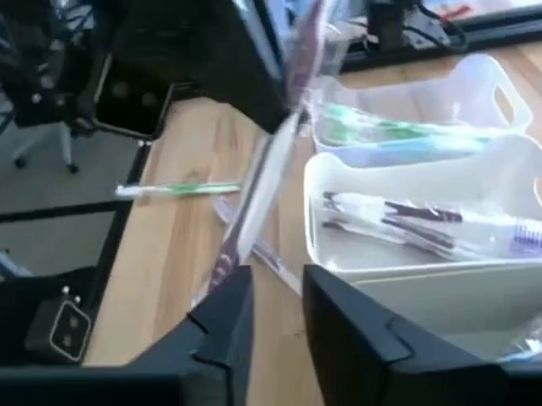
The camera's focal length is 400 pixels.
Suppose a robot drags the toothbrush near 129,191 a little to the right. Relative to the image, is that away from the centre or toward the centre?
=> toward the centre
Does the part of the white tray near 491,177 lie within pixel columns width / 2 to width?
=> yes
